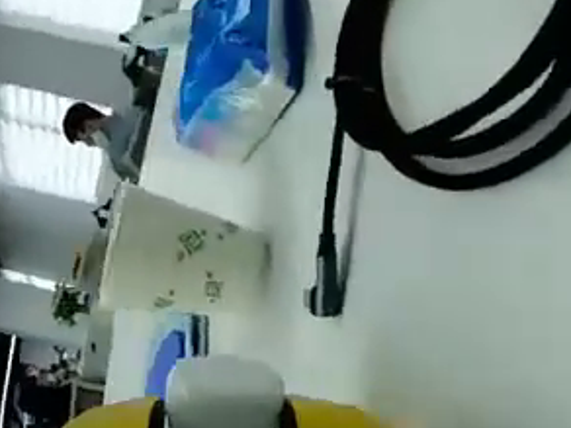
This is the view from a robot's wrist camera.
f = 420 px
Q1. Could you tell me whether the paper cup would fit into a gap 2.4 cm wide?
A1. no

Q2. Quick one: depth of the paper cup?
A2. ~20.6 cm

